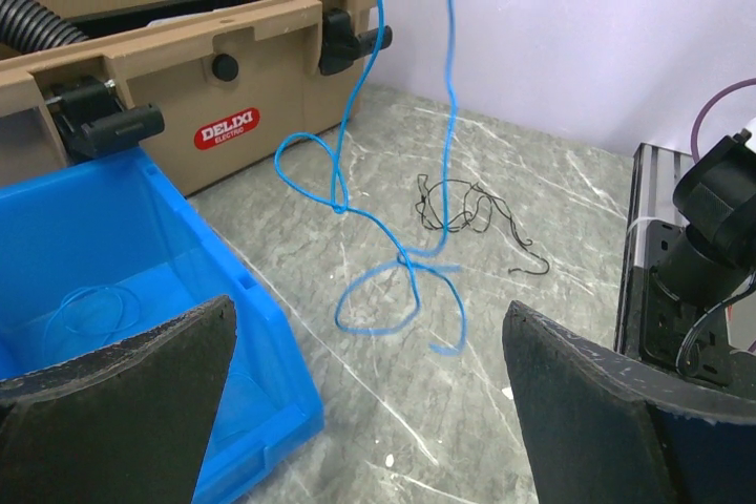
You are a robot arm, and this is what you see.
Which way is the blue plastic two-compartment bin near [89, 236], left or right of the gripper jaws? -> Left.
With 11 inches more along my pointing direction, would I still be short of the blue plastic two-compartment bin? -> No.
